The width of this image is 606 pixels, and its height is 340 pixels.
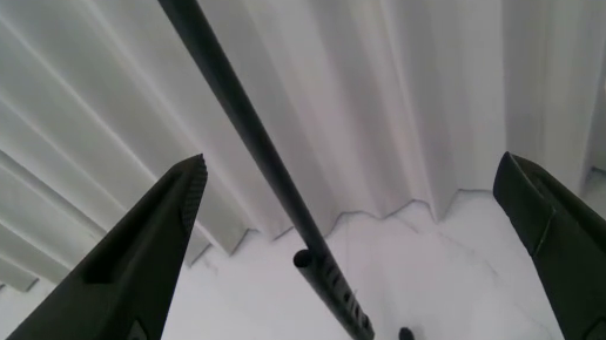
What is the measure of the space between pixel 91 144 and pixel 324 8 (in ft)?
2.53

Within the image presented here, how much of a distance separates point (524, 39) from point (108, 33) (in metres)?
0.97

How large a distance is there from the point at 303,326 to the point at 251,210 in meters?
0.42

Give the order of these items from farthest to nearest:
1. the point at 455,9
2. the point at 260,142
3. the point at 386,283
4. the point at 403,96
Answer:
1. the point at 386,283
2. the point at 403,96
3. the point at 455,9
4. the point at 260,142

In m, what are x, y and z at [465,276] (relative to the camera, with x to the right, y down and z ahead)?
(0.478, 0.313, 1.092)

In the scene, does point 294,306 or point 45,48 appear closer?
point 45,48

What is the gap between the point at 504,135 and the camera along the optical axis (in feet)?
3.43

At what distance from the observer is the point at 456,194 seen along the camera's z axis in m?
1.27

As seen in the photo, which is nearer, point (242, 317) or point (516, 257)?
point (516, 257)

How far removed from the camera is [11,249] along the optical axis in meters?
1.54

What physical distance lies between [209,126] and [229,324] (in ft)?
2.15

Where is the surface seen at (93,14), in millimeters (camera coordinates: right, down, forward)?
(-475, -353, 883)

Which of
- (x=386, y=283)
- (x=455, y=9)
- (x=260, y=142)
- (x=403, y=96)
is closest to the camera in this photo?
(x=260, y=142)

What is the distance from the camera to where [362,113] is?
41.77 inches

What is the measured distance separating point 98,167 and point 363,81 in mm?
832

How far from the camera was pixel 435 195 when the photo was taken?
3.934 ft

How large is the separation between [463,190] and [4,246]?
1.75m

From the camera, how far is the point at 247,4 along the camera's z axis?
0.88 m

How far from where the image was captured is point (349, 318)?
51.4 cm

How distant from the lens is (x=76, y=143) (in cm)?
111.6

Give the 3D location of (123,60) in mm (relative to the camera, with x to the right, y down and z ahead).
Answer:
(-445, -273, 968)

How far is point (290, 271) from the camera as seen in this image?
1295mm

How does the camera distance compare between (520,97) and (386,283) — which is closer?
(520,97)
